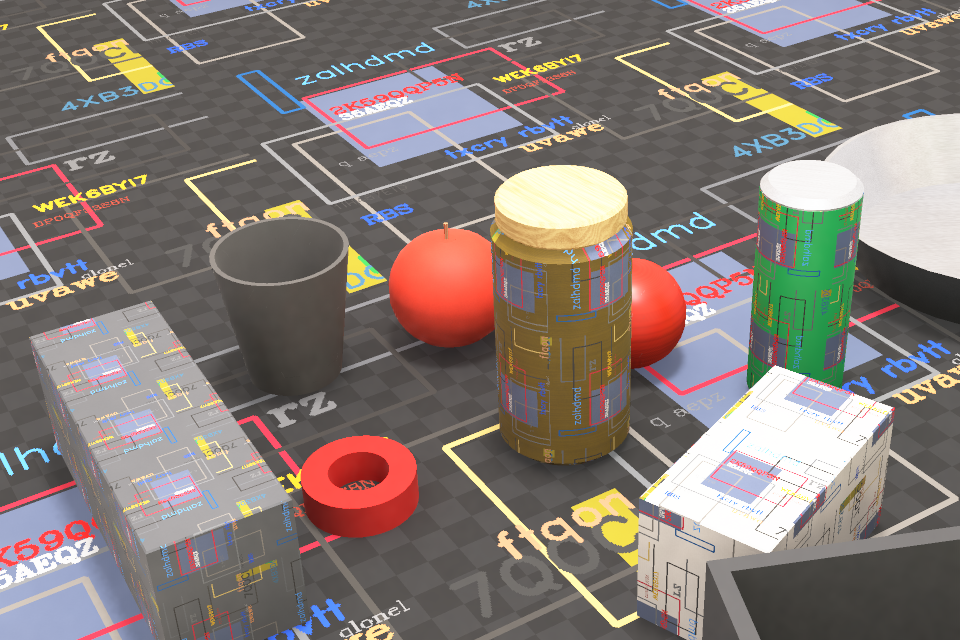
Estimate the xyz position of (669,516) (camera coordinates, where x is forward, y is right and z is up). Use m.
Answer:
(0.619, 0.083, -0.086)

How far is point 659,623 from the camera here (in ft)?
2.152

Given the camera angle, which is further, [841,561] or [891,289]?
[891,289]

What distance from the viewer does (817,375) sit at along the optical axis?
0.774 meters

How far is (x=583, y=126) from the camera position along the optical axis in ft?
3.672

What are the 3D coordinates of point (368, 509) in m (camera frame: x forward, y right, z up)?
(0.711, -0.056, -0.095)

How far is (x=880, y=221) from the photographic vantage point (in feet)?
3.154

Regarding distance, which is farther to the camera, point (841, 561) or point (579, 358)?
point (579, 358)

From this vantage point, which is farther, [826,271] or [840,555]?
[826,271]

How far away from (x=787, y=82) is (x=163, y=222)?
521 mm

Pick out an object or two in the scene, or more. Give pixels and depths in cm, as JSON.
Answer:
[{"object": "jar", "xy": [562, 313], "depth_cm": 70.2}, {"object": "can", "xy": [804, 270], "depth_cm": 73.8}]

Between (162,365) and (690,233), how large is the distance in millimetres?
399

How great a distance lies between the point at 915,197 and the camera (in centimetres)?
98.8

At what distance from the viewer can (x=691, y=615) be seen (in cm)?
63.9

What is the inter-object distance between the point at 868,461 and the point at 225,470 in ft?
0.979

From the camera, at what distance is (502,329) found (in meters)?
0.730

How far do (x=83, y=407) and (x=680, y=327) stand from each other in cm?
33.3

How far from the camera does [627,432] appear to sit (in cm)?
77.1
